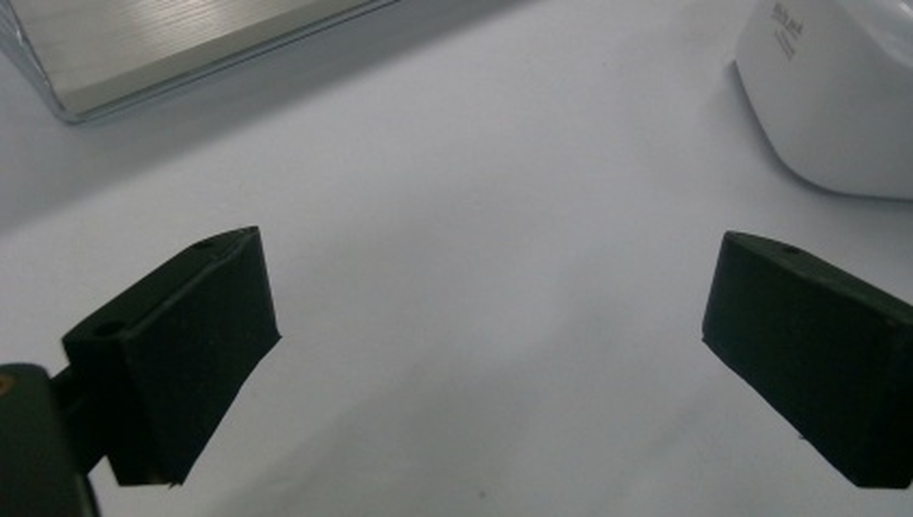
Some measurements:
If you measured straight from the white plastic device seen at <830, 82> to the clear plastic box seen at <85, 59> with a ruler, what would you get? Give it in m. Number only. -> 0.288
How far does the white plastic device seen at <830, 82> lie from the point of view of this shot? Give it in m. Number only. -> 0.154
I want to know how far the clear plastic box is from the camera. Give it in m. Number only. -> 0.199
